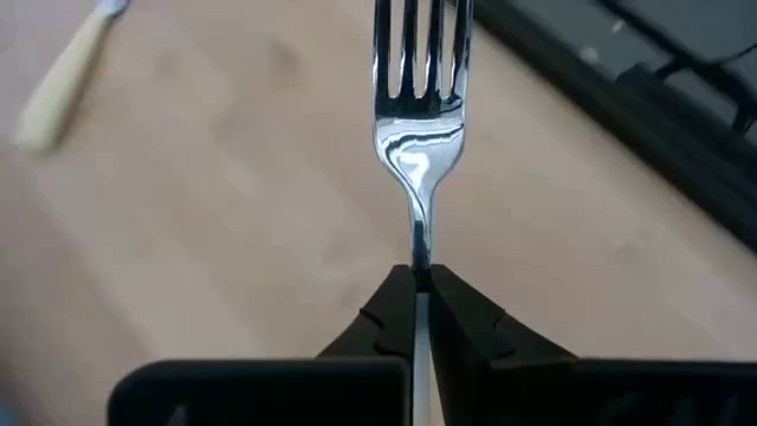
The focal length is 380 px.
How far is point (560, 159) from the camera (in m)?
0.245
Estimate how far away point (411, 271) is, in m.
0.099
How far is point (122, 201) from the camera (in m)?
0.238
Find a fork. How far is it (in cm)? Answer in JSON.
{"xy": [416, 107], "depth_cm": 10.0}
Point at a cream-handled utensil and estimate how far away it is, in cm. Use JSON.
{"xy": [58, 86], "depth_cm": 25.9}
